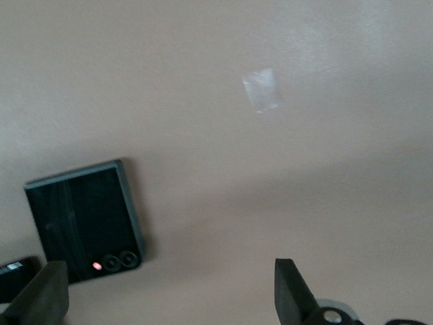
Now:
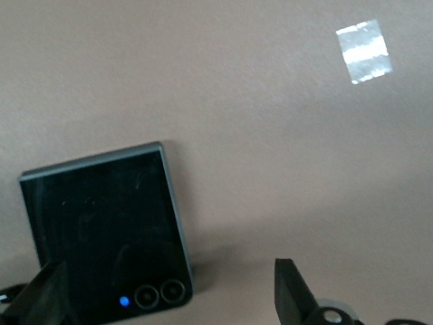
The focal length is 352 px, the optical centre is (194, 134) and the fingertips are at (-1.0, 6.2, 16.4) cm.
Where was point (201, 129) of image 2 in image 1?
[147, 149]
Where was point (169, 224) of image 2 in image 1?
[124, 215]
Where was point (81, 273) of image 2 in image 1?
[68, 248]
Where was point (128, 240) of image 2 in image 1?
[97, 226]
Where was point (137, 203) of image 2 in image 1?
[102, 201]
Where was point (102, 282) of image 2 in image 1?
[82, 254]
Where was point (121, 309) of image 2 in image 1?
[95, 270]
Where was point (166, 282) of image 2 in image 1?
[123, 253]
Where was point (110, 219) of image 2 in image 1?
[85, 213]
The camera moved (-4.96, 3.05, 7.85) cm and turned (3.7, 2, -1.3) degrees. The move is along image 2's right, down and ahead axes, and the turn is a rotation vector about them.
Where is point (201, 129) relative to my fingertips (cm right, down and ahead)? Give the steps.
Match in image 1: (147, 149)
Lens distortion: small
Without the rotation = (147, 149) rotated by (-3.7, -2, 1.3) degrees = (134, 171)
Disparity in x = 134 - 201 = -67 px
Pixels from centre = 134 - 194 = -60 px
Depth = (focal length × move right - pixels from centre × move ahead) / disparity = (352 × (-4.96) - (-60) × 7.85) / (-67) = (-1745.92 - (-471)) / (-67) = -1274.92 / (-67) = 19.0 cm
Right of the camera = (x - centre x) × depth / focal length = (201 - 194) × 19.0 / 352 = 0.4 cm
Down from the camera = (y - centre y) × depth / focal length = (129 - 134) × 19.0 / 352 = -0.3 cm
From the fingertips = (right, down, depth) - fingertips = (0.4, -0.3, 19.0) - (-1.0, 6.2, 16.4) = (1.4, -6.5, 2.6) cm
Between the fingers? no
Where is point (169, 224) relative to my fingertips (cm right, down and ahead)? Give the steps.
Match in image 1: (124, 215)
Lens distortion: small
Without the rotation = (124, 215) rotated by (-3.7, -2, 1.3) degrees = (108, 238)
Disparity in x = 108 - 169 = -61 px
Pixels from centre = 108 - 194 = -86 px
Depth = (focal length × move right - pixels from centre × move ahead) / disparity = (352 × (-4.96) - (-86) × 7.85) / (-61) = (-1745.92 - (-675.1)) / (-61) = -1070.82 / (-61) = 17.6 cm
Right of the camera = (x - centre x) × depth / focal length = (169 - 194) × 17.6 / 352 = -1.3 cm
Down from the camera = (y - centre y) × depth / focal length = (224 - 134) × 17.6 / 352 = 4.5 cm
From the fingertips = (right, down, depth) - fingertips = (-1.3, 4.5, 17.6) - (-1.0, 6.2, 16.4) = (-0.3, -1.7, 1.2) cm
Between the fingers? maybe
